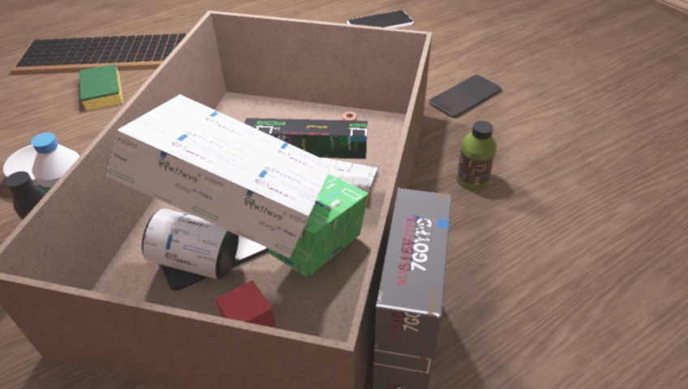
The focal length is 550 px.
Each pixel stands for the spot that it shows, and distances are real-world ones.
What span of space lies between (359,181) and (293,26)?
11.89 inches

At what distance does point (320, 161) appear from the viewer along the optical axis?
69.8 centimetres

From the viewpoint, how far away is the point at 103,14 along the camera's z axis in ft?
4.411

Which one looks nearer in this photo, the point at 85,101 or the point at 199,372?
the point at 199,372

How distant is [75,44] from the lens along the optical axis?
3.970 ft

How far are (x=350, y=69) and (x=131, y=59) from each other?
1.630 ft

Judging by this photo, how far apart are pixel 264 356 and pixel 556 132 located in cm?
69.4

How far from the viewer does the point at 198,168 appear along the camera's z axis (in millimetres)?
563

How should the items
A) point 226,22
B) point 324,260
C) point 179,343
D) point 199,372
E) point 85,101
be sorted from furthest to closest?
point 85,101 > point 226,22 > point 324,260 > point 199,372 > point 179,343

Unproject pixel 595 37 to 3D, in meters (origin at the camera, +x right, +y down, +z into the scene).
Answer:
(0.563, -0.351, 1.222)

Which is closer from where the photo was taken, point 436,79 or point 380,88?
point 380,88

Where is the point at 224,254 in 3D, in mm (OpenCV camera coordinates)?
(-156, 79, 714)

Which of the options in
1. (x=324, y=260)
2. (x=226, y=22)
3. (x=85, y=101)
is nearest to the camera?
(x=324, y=260)

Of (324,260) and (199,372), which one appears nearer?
(199,372)

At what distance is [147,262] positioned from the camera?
0.785 m

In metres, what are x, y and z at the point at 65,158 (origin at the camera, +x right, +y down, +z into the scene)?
(-0.393, -0.051, 0.772)

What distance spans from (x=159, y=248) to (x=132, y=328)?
16.1cm

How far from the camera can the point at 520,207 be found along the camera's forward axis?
854mm

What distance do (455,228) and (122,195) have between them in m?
0.492

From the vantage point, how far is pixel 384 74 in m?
0.978

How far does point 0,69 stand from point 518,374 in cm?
118.3

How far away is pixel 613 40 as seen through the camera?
1213 millimetres

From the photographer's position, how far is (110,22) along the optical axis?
131.7cm
